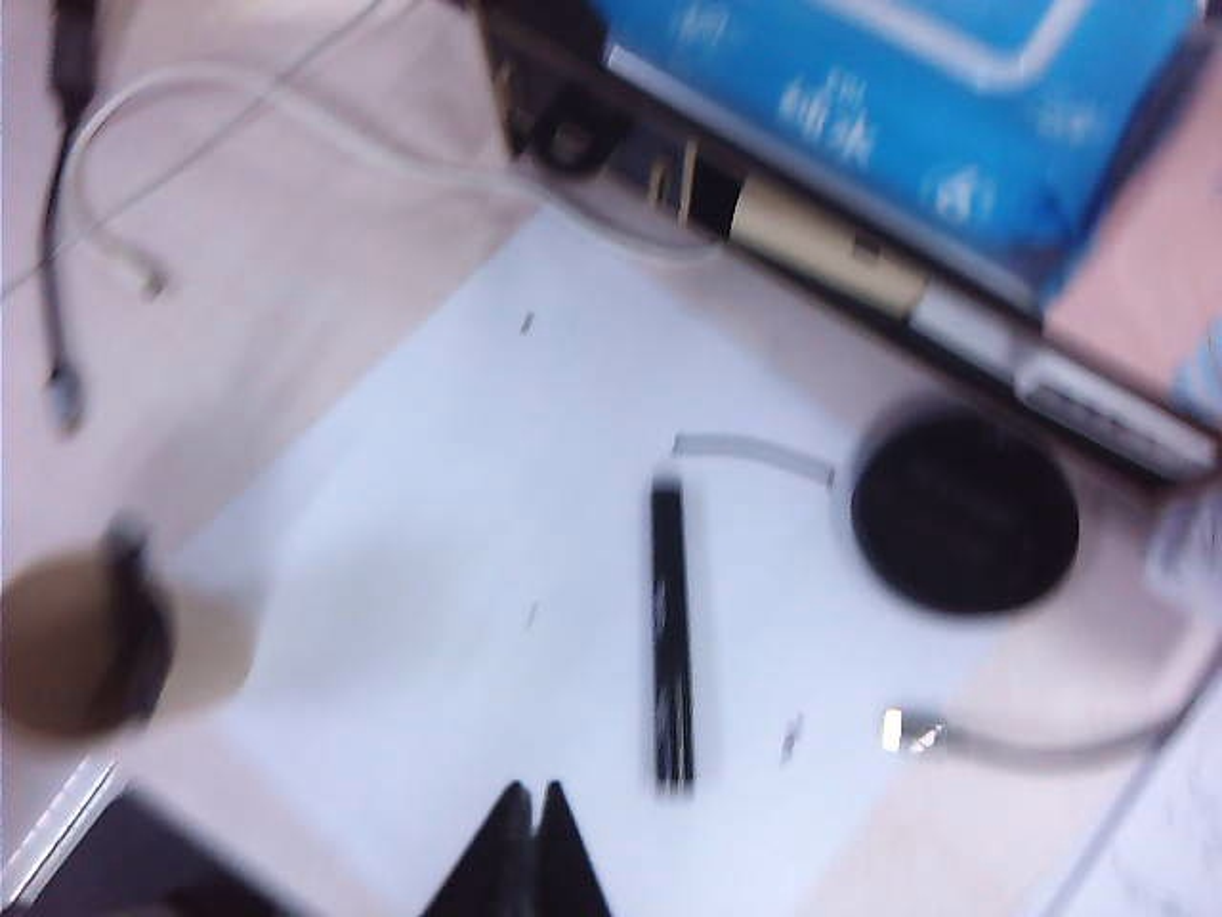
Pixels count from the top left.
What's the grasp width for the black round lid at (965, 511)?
~3.9 in

